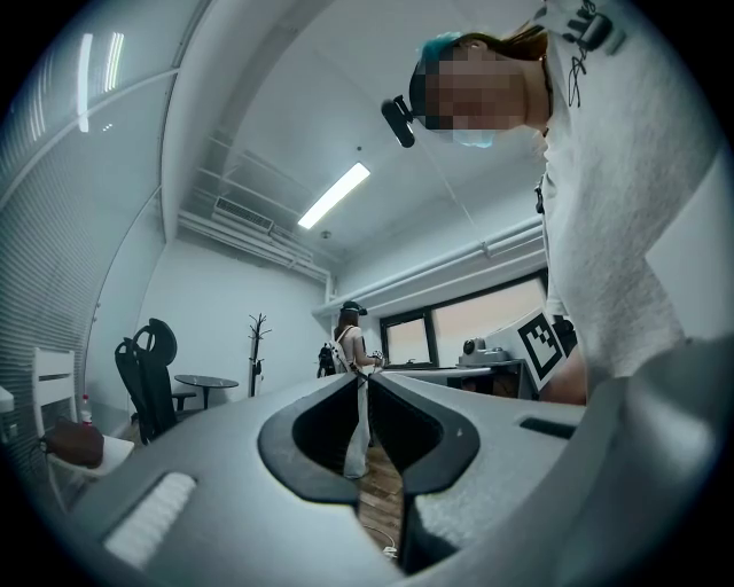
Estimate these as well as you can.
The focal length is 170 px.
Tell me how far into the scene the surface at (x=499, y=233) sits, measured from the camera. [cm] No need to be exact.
approximately 156 cm
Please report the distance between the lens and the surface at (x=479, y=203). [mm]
approximately 2216 mm
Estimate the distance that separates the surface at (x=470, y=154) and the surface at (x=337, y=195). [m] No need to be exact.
approximately 2.02 m
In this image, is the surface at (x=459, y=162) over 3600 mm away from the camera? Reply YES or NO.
NO
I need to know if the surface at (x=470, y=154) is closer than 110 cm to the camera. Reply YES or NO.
NO
